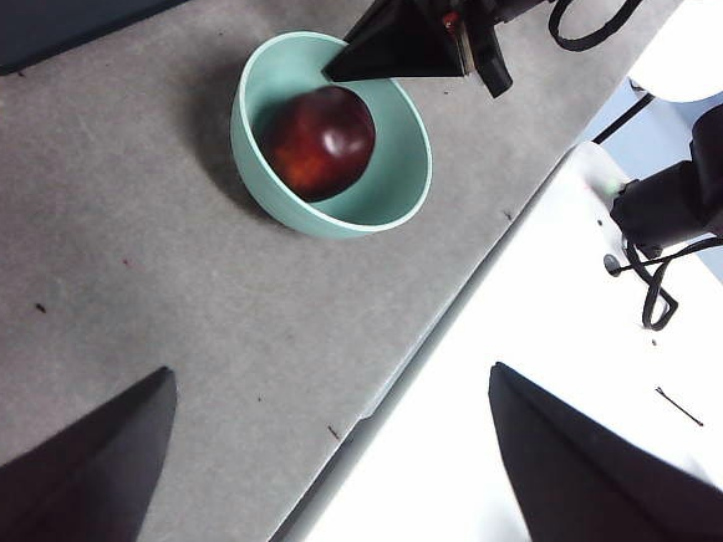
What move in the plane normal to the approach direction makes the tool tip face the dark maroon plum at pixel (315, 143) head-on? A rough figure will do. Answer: 1 centimetre left, 2 centimetres up
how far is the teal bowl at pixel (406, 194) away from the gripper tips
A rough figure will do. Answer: 21 centimetres
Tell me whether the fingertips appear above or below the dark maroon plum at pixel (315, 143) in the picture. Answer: below
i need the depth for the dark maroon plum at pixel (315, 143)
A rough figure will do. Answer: 29 centimetres
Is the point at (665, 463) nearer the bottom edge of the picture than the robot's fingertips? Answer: yes
